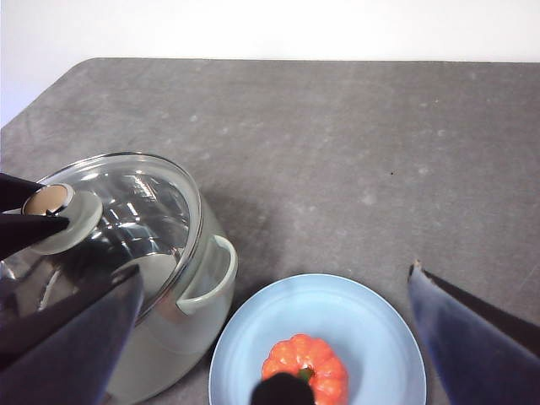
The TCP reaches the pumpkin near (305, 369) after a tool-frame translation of 2 cm right, 18 cm down and 13 cm forward.
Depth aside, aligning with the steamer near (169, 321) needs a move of 9 cm left and 14 cm down.
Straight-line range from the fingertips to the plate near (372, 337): 29 cm.
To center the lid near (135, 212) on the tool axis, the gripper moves 17 cm left and 10 cm down.
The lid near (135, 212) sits 36 cm from the gripper's fingertips.
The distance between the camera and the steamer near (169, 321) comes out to 32 cm.
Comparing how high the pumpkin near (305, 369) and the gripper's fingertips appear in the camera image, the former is lower.
